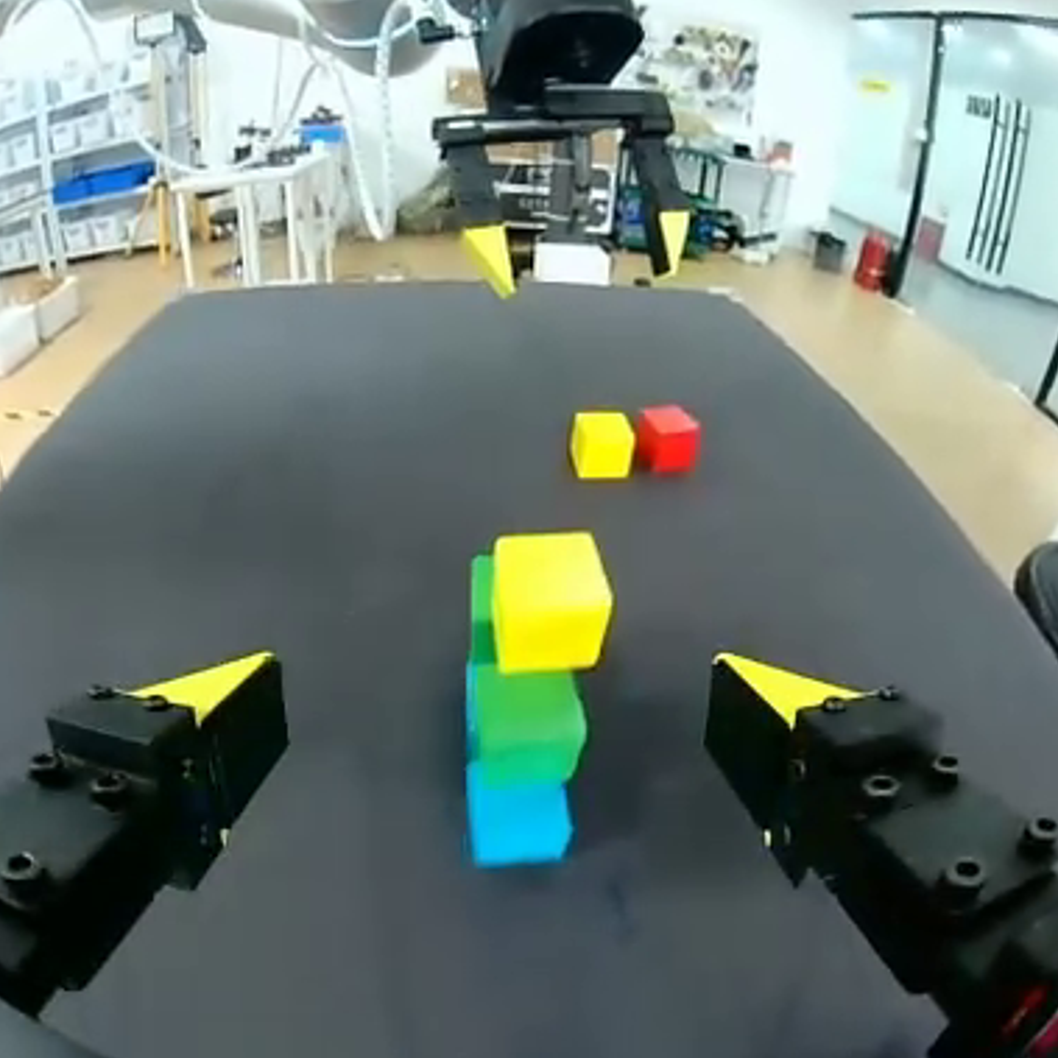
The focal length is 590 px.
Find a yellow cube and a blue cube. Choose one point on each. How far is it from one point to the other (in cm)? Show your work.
Yellow cube: pixel (551, 590), depth ≈ 16.0 cm
Blue cube: pixel (520, 824), depth ≈ 15.7 cm
Offset in the image plane ≈ 7.7 cm
Depth offset = 16.0 − 15.7 = 0.3 cm
Distance = √(offset in the image plane² + depth offset²) = √(7.7² + 0.3²) = 7.7 cm
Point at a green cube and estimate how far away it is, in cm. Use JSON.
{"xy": [529, 713], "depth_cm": 15.9}
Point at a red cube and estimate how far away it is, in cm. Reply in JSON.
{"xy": [671, 434], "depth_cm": 35.4}
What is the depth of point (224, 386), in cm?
42.7
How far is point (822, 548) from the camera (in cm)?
31.1
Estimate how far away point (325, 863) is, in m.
0.160
